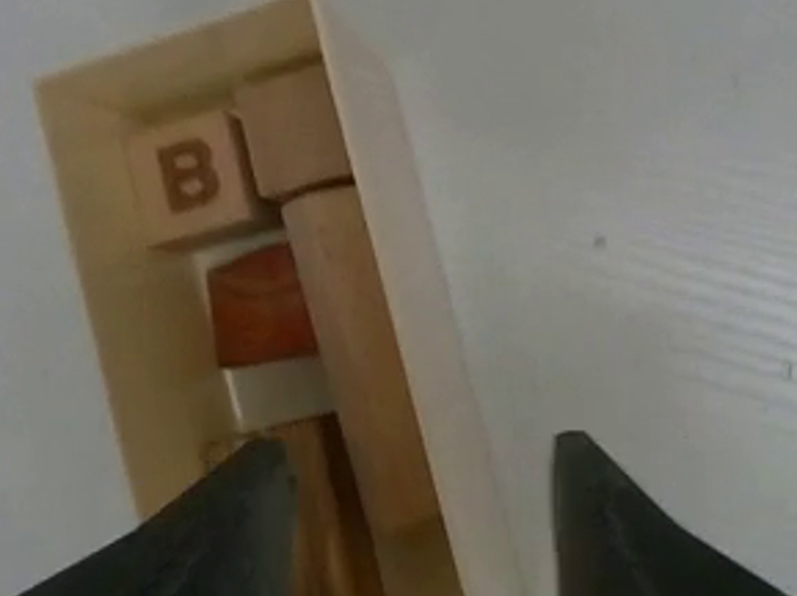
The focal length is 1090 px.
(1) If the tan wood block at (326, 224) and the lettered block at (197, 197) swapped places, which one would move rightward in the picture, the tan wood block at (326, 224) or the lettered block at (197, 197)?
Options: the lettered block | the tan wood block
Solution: the lettered block
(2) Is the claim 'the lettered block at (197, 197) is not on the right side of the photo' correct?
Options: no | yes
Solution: yes
